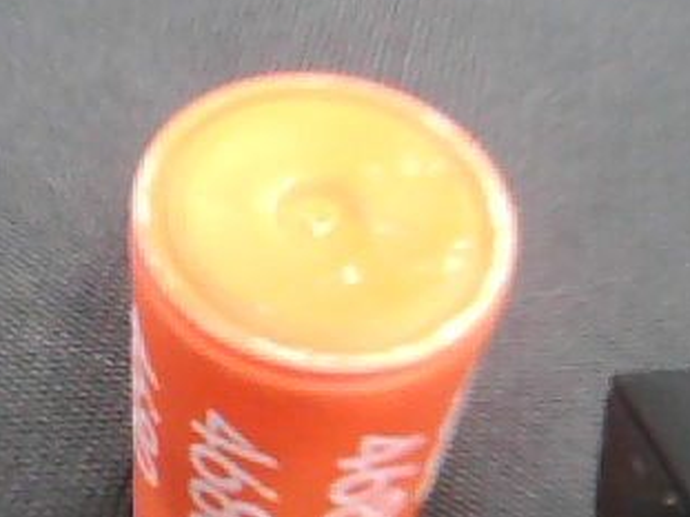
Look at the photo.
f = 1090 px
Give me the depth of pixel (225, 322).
11.1 centimeters
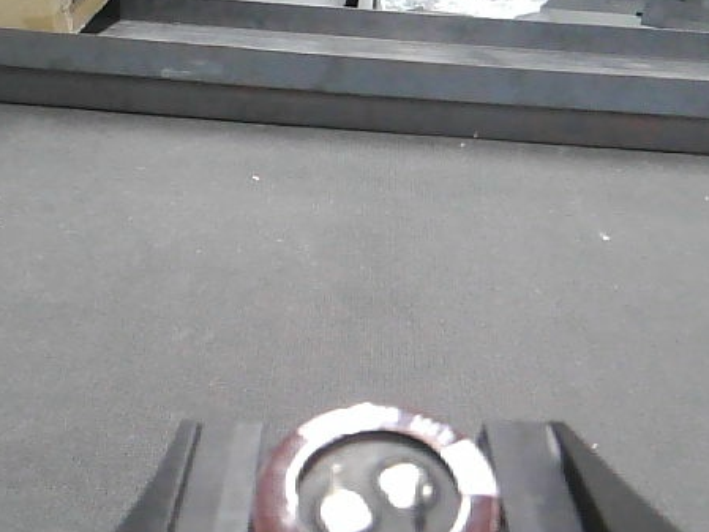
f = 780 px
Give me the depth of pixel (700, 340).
53.8 centimeters
